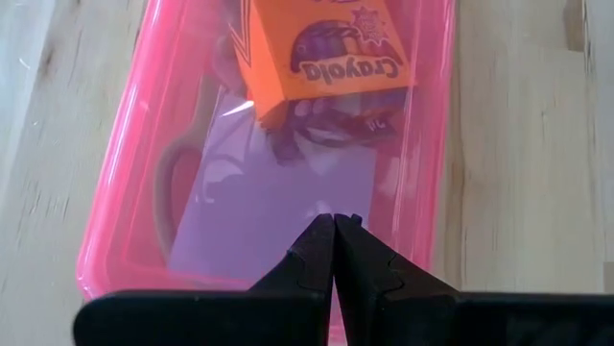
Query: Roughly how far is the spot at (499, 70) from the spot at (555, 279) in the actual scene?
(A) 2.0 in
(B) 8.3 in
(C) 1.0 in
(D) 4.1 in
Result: (D) 4.1 in
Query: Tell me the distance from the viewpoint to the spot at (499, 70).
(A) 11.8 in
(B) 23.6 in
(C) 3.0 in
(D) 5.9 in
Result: (D) 5.9 in
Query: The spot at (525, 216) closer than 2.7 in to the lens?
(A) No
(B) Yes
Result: (A) No
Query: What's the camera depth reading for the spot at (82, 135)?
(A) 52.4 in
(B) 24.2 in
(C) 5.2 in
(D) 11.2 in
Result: (C) 5.2 in
